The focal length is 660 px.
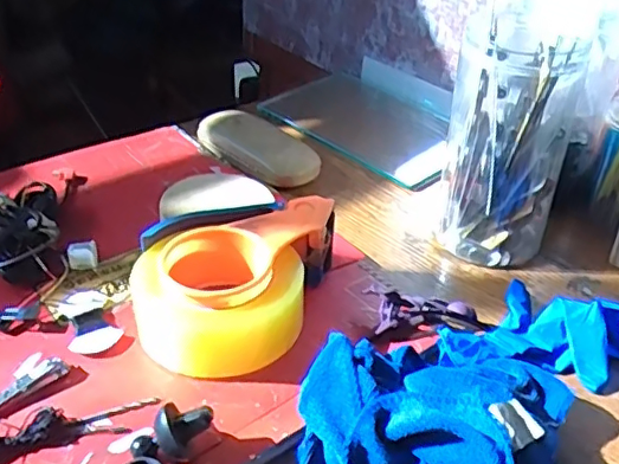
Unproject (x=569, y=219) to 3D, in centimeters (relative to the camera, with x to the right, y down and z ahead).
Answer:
(26.2, -1.3, 67.0)

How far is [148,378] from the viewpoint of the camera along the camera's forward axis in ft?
1.489

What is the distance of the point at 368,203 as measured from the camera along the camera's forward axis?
671 mm

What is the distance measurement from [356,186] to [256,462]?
14.06 inches

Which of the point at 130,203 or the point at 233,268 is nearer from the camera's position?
the point at 233,268

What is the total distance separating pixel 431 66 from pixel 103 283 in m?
0.485

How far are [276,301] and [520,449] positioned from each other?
18.5 cm

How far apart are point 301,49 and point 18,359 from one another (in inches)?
25.68

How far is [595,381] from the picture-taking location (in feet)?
1.569

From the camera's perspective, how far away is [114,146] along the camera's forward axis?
703 mm

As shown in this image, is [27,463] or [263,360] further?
[263,360]

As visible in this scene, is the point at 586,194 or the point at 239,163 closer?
the point at 586,194

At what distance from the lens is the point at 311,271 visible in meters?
0.520

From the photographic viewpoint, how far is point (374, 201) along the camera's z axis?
2.210 feet

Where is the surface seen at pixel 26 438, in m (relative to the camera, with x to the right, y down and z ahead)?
(-0.170, 0.124, 0.399)

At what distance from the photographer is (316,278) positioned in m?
0.527

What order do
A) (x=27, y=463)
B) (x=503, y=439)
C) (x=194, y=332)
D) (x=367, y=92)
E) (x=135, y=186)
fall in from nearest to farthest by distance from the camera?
(x=503, y=439) → (x=27, y=463) → (x=194, y=332) → (x=135, y=186) → (x=367, y=92)

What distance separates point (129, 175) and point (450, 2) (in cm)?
40.8

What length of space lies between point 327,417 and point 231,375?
0.296 feet

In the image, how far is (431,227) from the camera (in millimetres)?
636

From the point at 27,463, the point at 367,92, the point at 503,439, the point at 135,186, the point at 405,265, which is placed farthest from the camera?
the point at 367,92

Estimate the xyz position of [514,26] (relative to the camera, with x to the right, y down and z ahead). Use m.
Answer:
(0.182, -0.183, 0.594)

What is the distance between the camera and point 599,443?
0.442 metres
